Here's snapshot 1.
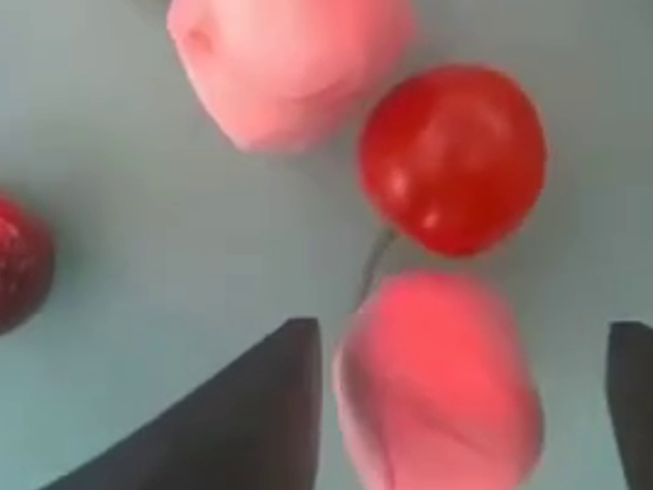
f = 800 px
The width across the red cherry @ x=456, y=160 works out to 24 millimetres.
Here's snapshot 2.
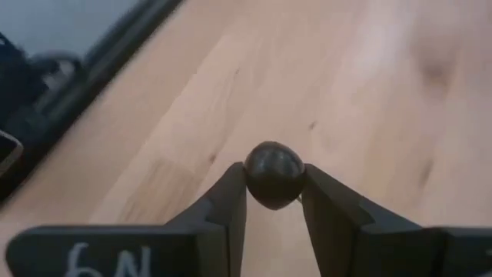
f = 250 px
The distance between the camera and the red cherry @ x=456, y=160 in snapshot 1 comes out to 104 millimetres.
